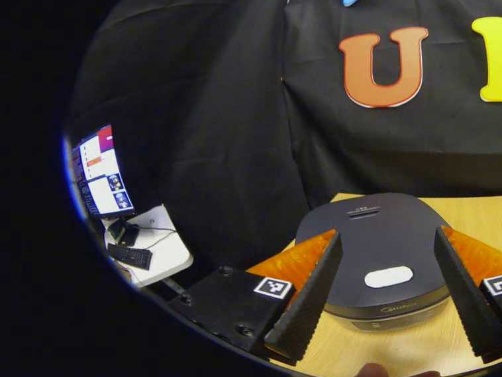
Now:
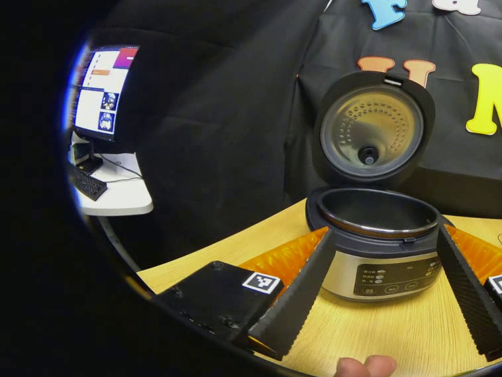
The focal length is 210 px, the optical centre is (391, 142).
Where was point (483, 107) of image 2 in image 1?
[496, 69]
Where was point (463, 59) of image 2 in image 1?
[459, 16]
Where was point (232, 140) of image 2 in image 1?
[239, 164]
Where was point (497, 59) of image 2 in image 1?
[499, 9]
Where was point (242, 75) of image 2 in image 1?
[225, 99]
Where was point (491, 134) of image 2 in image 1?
out of view
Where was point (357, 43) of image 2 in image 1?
[332, 26]
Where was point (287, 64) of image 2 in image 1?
[267, 70]
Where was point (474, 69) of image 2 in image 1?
[475, 25]
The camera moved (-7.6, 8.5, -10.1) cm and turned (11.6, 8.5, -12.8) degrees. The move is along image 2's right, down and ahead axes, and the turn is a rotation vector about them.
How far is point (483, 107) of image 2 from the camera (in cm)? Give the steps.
Same point in image 1: (496, 69)
Lens distortion: too large to triangulate
Estimated depth ≈ 69.3 cm
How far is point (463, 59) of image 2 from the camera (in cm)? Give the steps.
Same point in image 1: (459, 16)
Lens distortion: too large to triangulate
Estimated depth ≈ 72.9 cm
